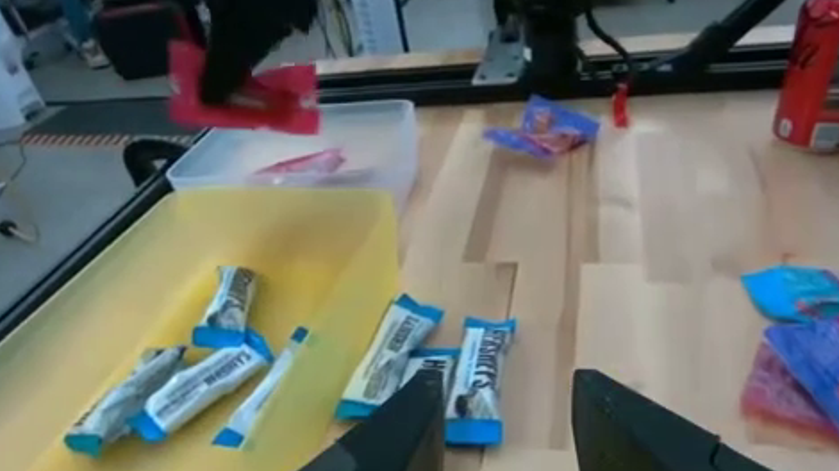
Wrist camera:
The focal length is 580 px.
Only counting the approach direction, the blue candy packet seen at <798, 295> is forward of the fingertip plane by 22.3cm.
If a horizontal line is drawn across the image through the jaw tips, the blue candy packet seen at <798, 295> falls above it.
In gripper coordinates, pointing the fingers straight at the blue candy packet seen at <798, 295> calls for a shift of 19.1cm to the right and 6.2cm down.
